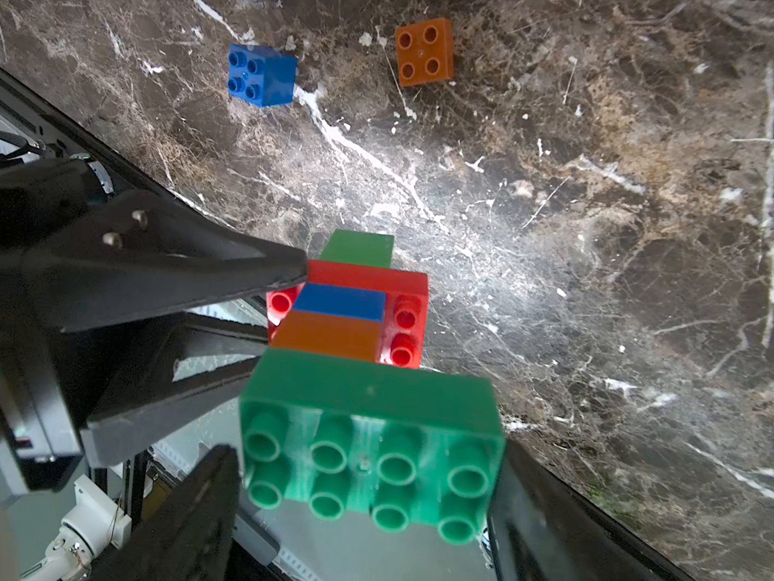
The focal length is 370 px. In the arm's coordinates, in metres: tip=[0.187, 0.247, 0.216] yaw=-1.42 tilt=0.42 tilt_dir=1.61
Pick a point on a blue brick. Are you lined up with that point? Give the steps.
Blue brick: at (260, 76)
Where the gripper would land: (368, 462)
Offset right in the image ~ -0.159 m
Offset up in the image ~ 0.087 m
Image right, in the arm's axes = (cos(yaw), sin(yaw)) = (cos(-1.42), sin(-1.42)) = (0.150, -0.989)
Image up, in the arm's axes = (-sin(yaw), cos(yaw)) = (0.989, 0.150)
Move = offset right * image right + offset up * image up = -0.159 * (0.150, -0.989) + 0.087 * (0.989, 0.150) = (0.062, 0.170) m
New position = tip + move = (0.187, 0.247) + (0.062, 0.170) = (0.249, 0.417) m
Distance to move = sqrt(0.062**2 + 0.170**2) = 0.181 m
Lined up (within 0.02 m)? 0.181 >= 0.02, so no
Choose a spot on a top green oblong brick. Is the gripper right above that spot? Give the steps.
Top green oblong brick: at (369, 426)
Where the gripper would land: (368, 462)
Offset right in the image ~ 0.001 m
Offset up in the image ~ 0.016 m
Image right, in the arm's axes = (cos(yaw), sin(yaw)) = (cos(-1.42), sin(-1.42)) = (0.150, -0.989)
Image up, in the arm's axes = (-sin(yaw), cos(yaw)) = (0.989, 0.150)
Move = offset right * image right + offset up * image up = 0.001 * (0.150, -0.989) + 0.016 * (0.989, 0.150) = (0.016, 0.001) m
New position = tip + move = (0.187, 0.247) + (0.016, 0.001) = (0.203, 0.248) m
Distance to move = sqrt(0.016**2 + 0.001**2) = 0.016 m
Lined up (within 0.02 m)? 0.016 < 0.02, so yes
